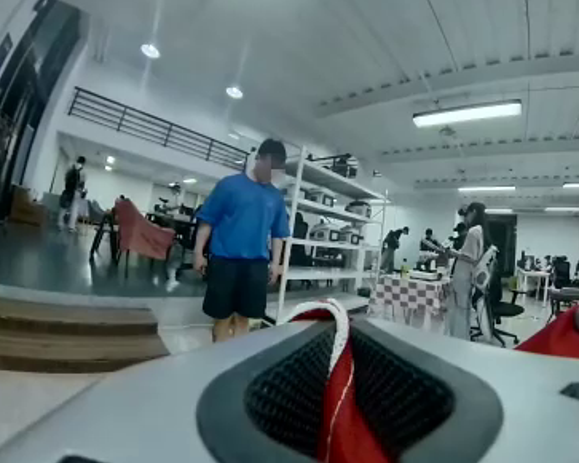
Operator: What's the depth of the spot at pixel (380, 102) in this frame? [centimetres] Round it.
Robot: Estimated at 241 cm.
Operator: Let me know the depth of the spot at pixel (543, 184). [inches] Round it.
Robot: It's 133 in away.
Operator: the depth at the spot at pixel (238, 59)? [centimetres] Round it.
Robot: About 241 cm from the camera.
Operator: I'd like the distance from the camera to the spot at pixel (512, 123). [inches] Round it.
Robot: About 88 in from the camera.
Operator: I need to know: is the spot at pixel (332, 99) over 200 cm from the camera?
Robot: yes
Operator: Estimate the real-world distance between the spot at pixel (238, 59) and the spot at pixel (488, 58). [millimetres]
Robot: 2696 mm or so.
